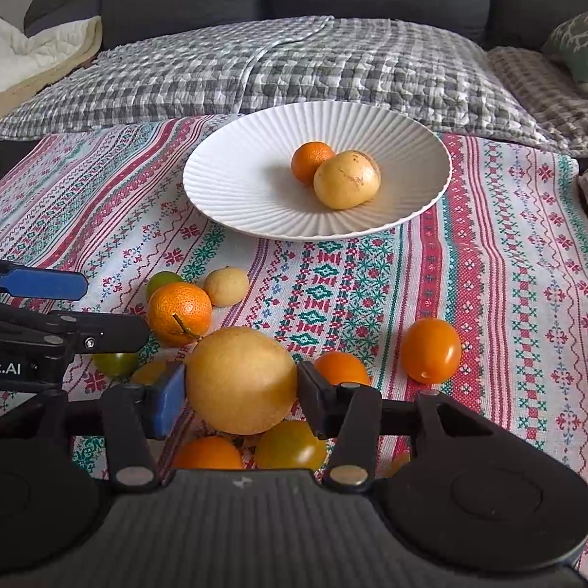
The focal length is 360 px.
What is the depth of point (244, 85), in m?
0.399
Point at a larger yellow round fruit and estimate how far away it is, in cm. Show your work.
Position in the image: (239, 377)
Endpoints: (240, 327), (240, 434)
Size in the image = 434 - 327 = 107 px
True size ≈ 4.0 cm
Distance = focal length · true size / size in the image = 360 · 4.0 / 107 = 13.5 cm
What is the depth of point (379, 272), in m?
0.219
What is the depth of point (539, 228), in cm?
21.3
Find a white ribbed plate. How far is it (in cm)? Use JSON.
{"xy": [239, 180], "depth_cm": 29.5}
